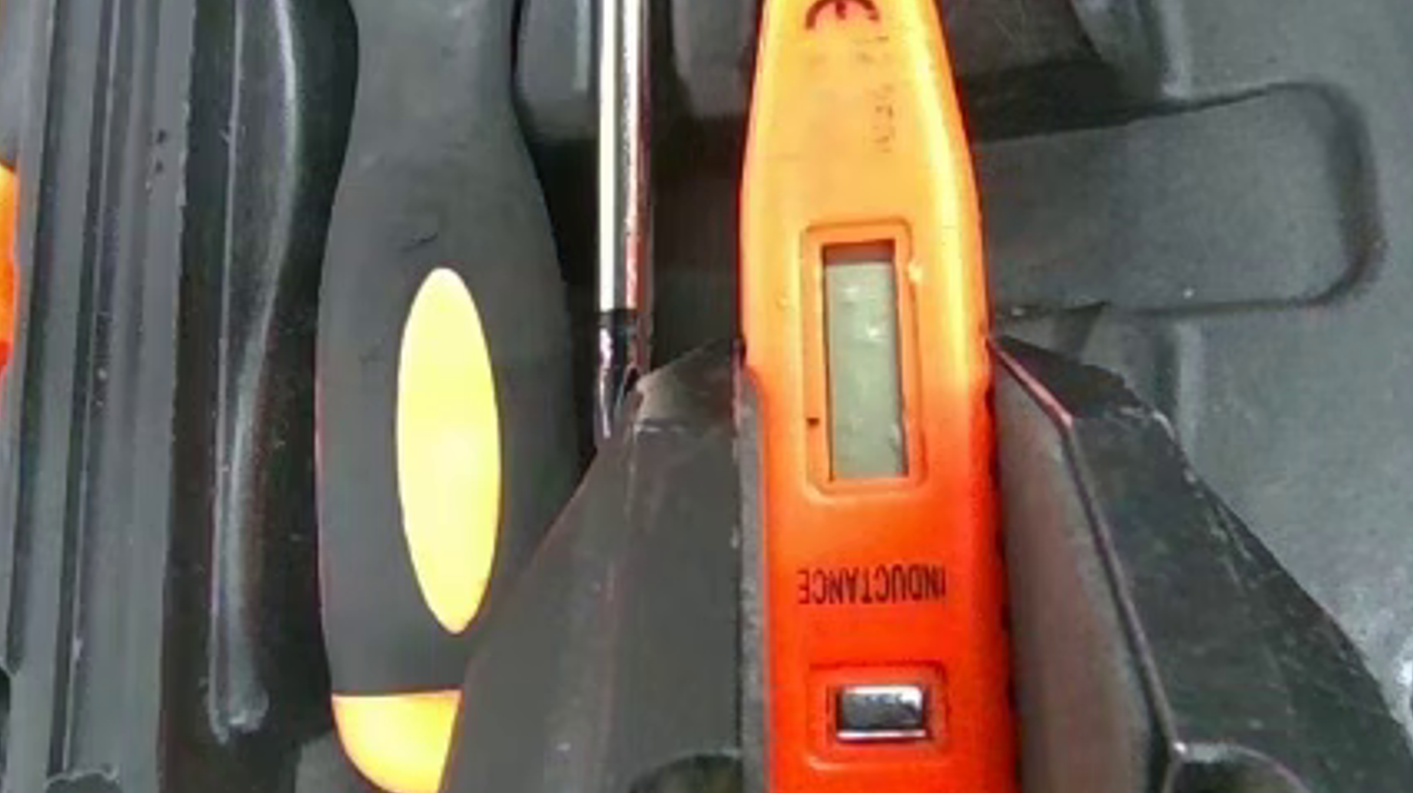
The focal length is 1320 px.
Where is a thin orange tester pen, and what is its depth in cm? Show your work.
Position in the image: (844, 177)
Edges: (749, 382), (994, 374)
Size in pixels = √((994 - 749)² + (382 - 374)²) = 245 px
Real size ≈ 1.7 cm
Distance = focal length × real size / size in pixels = 1320 × 1.7 / 245 = 9.2 cm
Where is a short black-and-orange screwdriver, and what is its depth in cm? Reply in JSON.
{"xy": [416, 479], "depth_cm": 11.0}
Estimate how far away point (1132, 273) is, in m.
0.111
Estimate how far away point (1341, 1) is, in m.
0.110
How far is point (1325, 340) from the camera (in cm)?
10.6
